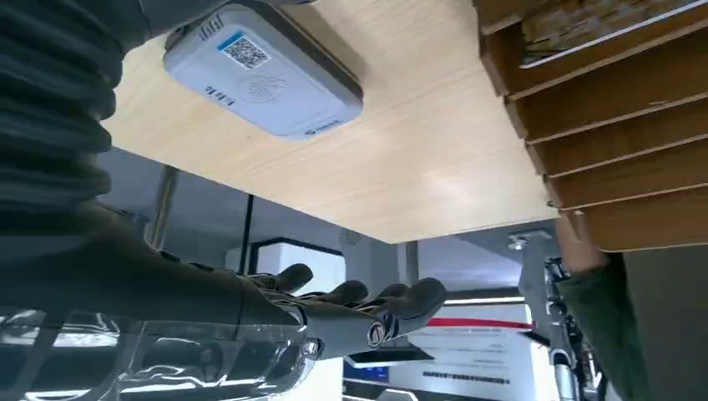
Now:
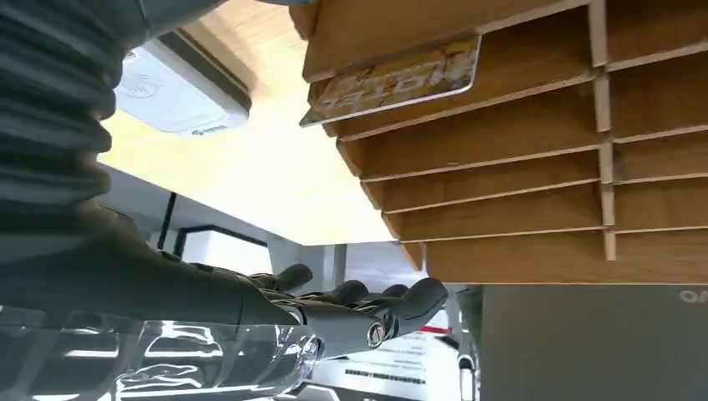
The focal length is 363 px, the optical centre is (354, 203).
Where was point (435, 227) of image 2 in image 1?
[608, 187]
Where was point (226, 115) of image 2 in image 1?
[343, 108]
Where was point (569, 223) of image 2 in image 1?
out of view
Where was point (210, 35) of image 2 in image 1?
[329, 28]
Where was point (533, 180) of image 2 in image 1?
out of view
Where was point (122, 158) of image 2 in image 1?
[228, 171]
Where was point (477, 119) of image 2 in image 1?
[678, 50]
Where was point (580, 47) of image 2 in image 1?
out of view
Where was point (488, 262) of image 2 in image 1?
[674, 221]
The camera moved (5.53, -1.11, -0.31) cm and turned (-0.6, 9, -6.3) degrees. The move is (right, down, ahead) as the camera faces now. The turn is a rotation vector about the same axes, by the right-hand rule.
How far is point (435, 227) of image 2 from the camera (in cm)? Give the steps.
Same point in image 1: (608, 187)
Lens distortion: small
Corrected for the turn = (608, 187) rotated by (0.6, -9, 6.3) degrees = (531, 207)
Shift in x = 531 - 435 = 96 px
Pixels from centre = 531 - 354 = 177 px
Depth = (focal length * move right - pixels from centre * move ahead) / shift = (363 * 5.53 - 177 * (-0.31)) / 96 = (2007.39 - (-54.87)) / 96 = 2062.26 / 96 = 21.5 cm
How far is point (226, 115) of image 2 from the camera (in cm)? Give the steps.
Same point in image 1: (343, 108)
Lens distortion: small
Corrected for the turn = (343, 108) rotated by (0.6, -9, 6.3) degrees = (296, 99)
Shift in x = 296 - 226 = 70 px
Pixels from centre = 296 - 354 = -58 px
Depth = (focal length * move right - pixels from centre * move ahead) / shift = (363 * 5.53 - (-58) * (-0.31)) / 70 = (2007.39 - 17.98) / 70 = 1989.41 / 70 = 28.4 cm
